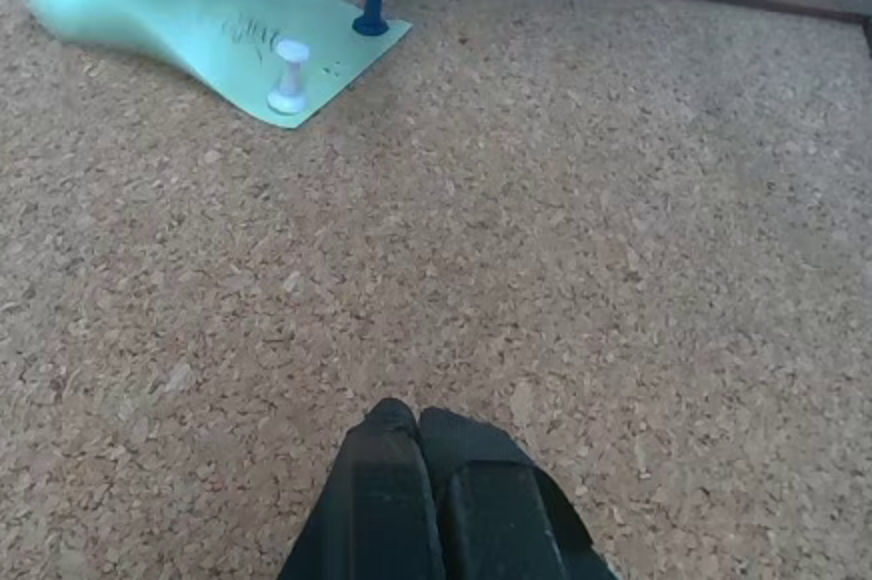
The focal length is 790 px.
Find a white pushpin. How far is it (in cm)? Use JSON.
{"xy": [285, 99], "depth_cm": 15.6}
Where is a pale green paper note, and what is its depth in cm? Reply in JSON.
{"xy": [197, 9], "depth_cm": 17.5}
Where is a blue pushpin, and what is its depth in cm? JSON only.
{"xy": [371, 23], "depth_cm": 17.6}
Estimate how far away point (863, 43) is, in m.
0.19
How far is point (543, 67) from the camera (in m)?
0.17
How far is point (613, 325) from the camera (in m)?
0.12
